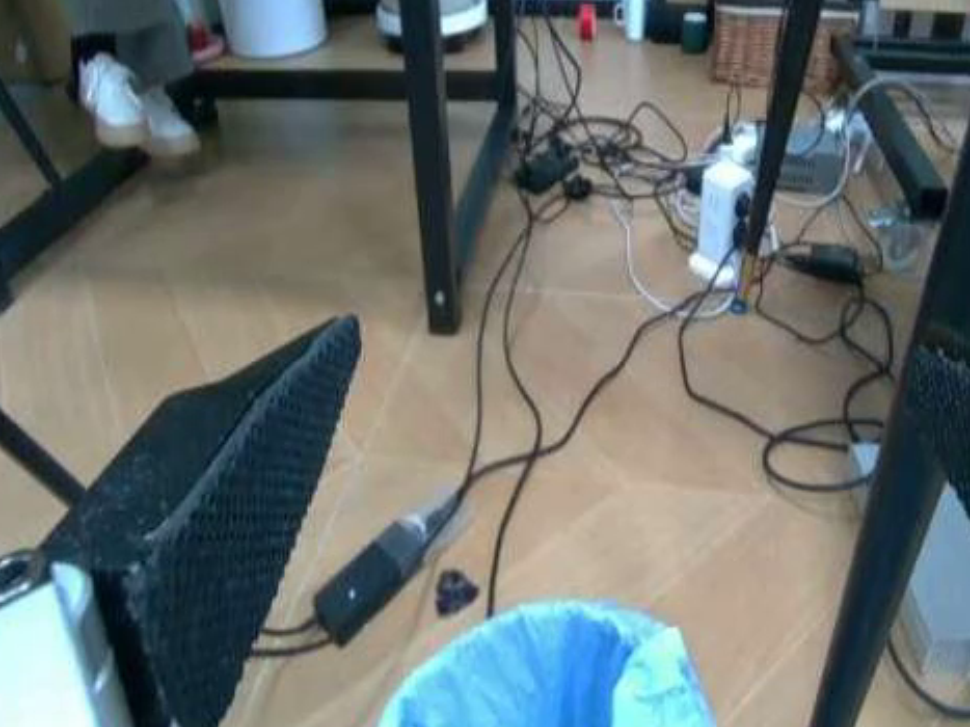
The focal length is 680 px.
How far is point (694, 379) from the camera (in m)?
1.108
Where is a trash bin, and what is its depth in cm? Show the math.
Pixel: (557, 686)
Opposite edges: (399, 689), (701, 689)
Span in the image = 701 - 399 = 302 px
Actual span ≈ 20.1 cm
Depth = focal length * actual span / span in the image = 680 * 20.1 / 302 = 45.3 cm
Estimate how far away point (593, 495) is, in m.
0.932
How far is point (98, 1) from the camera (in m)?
1.356
